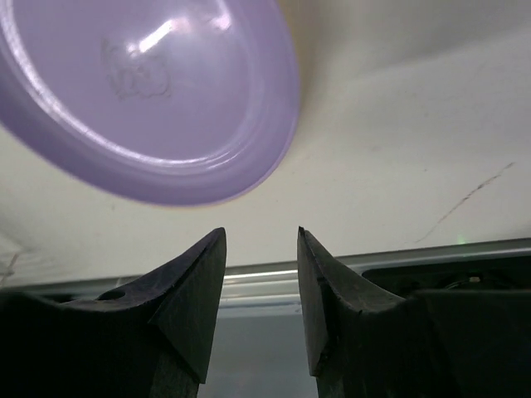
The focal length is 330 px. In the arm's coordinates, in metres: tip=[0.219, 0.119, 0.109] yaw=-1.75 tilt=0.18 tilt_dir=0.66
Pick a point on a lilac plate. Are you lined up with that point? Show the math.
Lilac plate: at (163, 101)
Where the gripper would land: (284, 127)
Offset right in the image ≈ -0.086 m
Offset up in the image ≈ 0.011 m
Image right, in the arm's axes = (cos(yaw), sin(yaw)) = (cos(-1.75), sin(-1.75)) = (-0.178, -0.984)
Image up, in the arm's axes = (-sin(yaw), cos(yaw)) = (0.984, -0.178)
Move = offset right * image right + offset up * image up = -0.086 * (-0.178, -0.984) + 0.011 * (0.984, -0.178) = (0.026, 0.083) m
Target = tip + move = (0.219, 0.119) + (0.026, 0.083) = (0.245, 0.202) m
Distance to move = sqrt(0.026^2 + 0.083^2) = 0.087 m
Lined up (within 0.02 m)? 0.087 >= 0.02, so no
